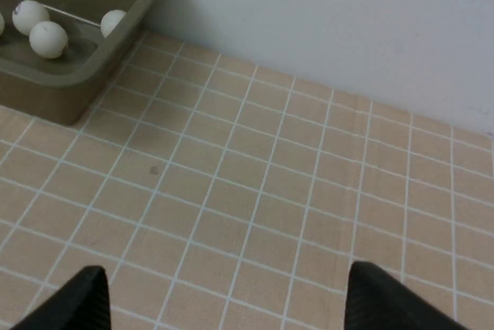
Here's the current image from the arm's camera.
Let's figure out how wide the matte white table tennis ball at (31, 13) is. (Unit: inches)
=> Probably around 1.5 in.
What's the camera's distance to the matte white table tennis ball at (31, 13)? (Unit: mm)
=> I'd say 533 mm.
